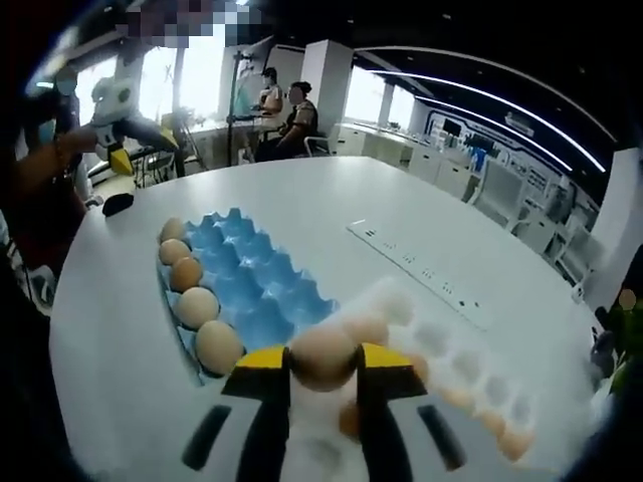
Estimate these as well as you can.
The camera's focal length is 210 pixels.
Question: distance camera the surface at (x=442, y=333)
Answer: 0.180 m.

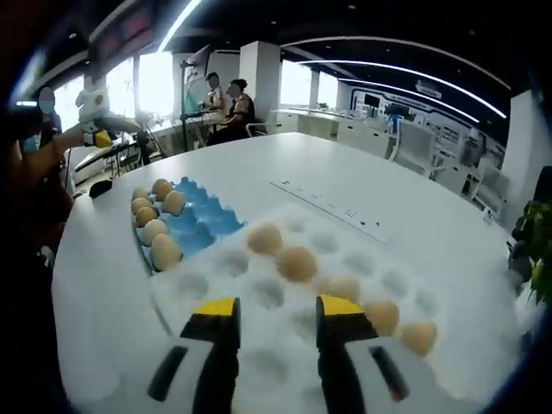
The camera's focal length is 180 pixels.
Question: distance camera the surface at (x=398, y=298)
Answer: 0.145 m.

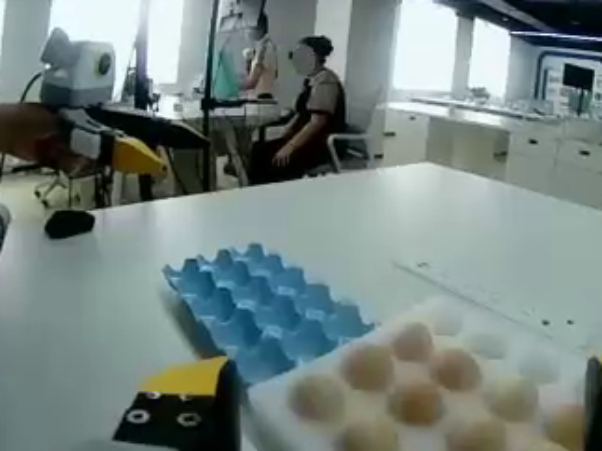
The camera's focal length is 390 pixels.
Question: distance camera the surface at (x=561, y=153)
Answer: 2.120 m.

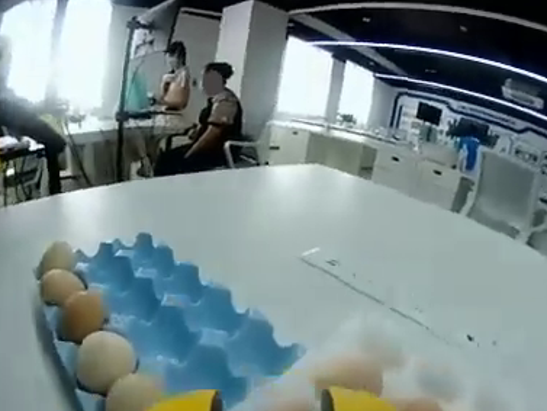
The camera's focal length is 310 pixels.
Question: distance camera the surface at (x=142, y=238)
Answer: 0.324 m.

